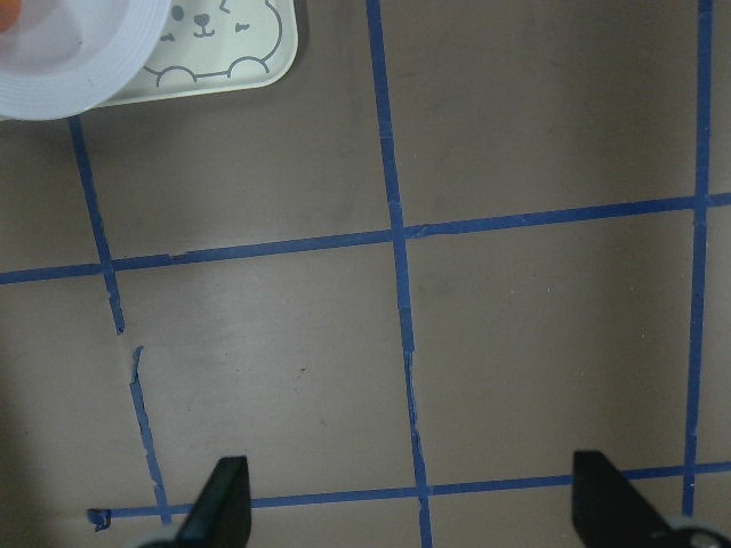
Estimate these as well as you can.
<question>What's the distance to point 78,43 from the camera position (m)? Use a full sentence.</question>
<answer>From the viewpoint of this photo, point 78,43 is 0.396 m away.</answer>
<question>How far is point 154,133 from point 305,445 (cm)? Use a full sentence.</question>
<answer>The vector from point 154,133 to point 305,445 has a length of 29.6 cm.</answer>
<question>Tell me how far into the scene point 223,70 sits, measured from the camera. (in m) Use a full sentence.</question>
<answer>Point 223,70 has a depth from the camera of 0.399 m.</answer>
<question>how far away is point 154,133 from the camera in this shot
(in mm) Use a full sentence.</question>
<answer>From the viewpoint of this photo, point 154,133 is 415 mm away.</answer>
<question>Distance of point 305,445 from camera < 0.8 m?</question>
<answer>Yes.</answer>
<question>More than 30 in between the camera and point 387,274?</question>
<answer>No.</answer>
